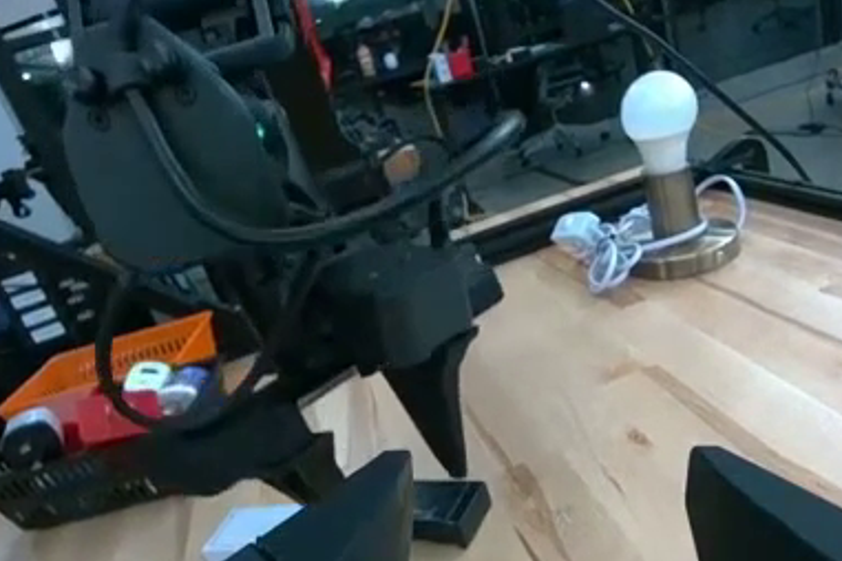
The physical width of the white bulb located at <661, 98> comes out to 2 in.
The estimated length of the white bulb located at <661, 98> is 3 in.
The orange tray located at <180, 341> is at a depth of 25 in.
